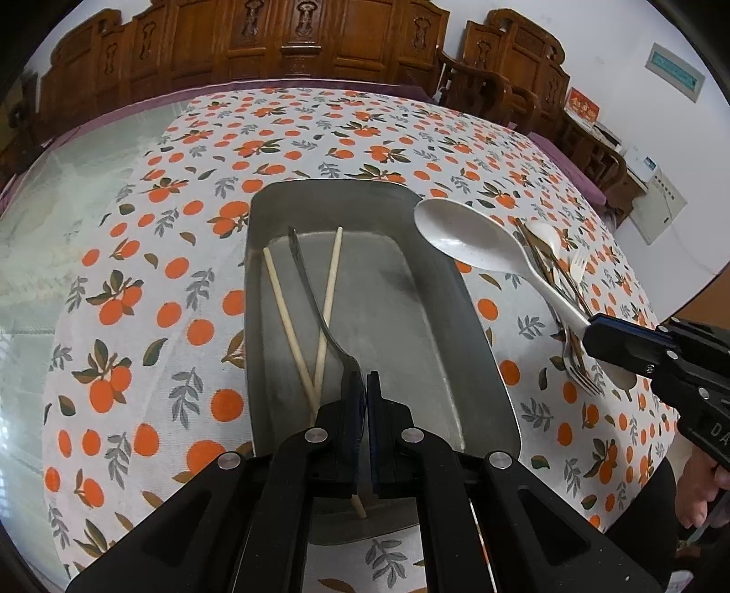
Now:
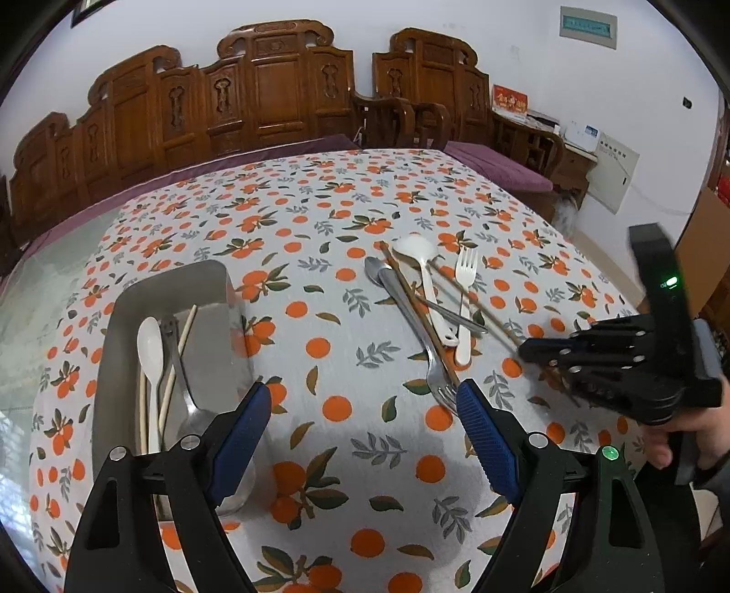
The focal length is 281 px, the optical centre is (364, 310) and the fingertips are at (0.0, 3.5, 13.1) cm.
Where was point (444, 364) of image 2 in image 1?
[574, 348]
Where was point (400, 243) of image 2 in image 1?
[531, 225]
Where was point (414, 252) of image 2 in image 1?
[546, 238]
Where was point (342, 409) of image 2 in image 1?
[513, 373]
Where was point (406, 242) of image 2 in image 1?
[537, 226]
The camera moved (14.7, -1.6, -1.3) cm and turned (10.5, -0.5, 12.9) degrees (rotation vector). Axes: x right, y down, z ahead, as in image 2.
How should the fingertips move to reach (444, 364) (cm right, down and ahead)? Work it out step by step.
Same point in image 1: (574, 348)
Lens distortion: too large to triangulate
Estimated depth ≈ 22.3 cm
Right of the camera ≈ 6.6 cm
Down from the camera ≈ 4.5 cm
Offset = (right, down, depth) − fingertips = (6.6, 4.5, 22.3) − (0.0, 3.5, 13.1) = (6.6, 1.0, 9.2) cm
Between the fingers? no
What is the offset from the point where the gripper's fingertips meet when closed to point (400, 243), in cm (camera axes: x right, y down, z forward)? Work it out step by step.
Same point in image 1: (531, 225)
Lens distortion: too large to triangulate
Estimated depth ≈ 31.7 cm
Right of the camera ≈ 4.1 cm
Down from the camera ≈ -7.8 cm
Offset = (right, down, depth) − fingertips = (4.1, -7.8, 31.7) − (0.0, 3.5, 13.1) = (4.1, -11.3, 18.6) cm
Between the fingers? no
